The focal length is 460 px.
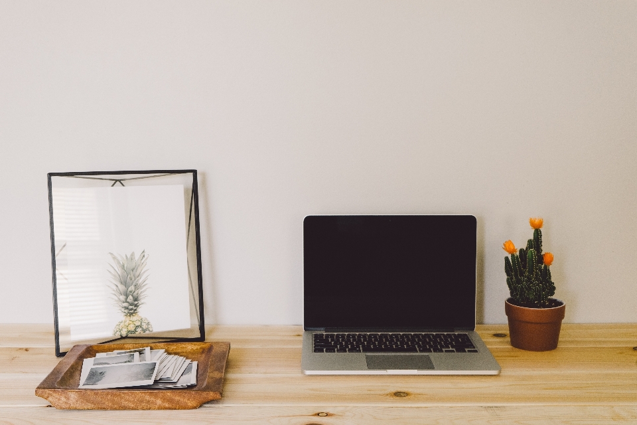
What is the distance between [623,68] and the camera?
1.13 metres

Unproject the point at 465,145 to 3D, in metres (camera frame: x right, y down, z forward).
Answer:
(0.37, -0.17, 1.15)

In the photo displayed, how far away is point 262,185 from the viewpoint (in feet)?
3.84

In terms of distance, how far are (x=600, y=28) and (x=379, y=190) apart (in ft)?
2.19

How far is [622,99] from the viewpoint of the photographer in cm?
114

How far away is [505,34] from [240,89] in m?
0.67

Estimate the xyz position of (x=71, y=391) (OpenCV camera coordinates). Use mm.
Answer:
(-447, 324, 829)

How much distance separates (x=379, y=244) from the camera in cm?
112

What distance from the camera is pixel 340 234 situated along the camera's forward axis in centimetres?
112

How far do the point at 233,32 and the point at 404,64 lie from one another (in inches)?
16.8

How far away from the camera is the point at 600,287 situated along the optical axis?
120 centimetres

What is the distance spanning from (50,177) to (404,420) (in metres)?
0.95

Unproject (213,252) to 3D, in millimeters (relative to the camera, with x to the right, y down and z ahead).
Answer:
(-273, 105, 1193)

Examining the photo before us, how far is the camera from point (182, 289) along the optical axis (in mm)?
1143

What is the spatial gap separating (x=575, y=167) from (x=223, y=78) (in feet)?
3.00

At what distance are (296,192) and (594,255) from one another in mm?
790

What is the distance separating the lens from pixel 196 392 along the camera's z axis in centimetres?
83

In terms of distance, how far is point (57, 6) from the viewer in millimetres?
1124
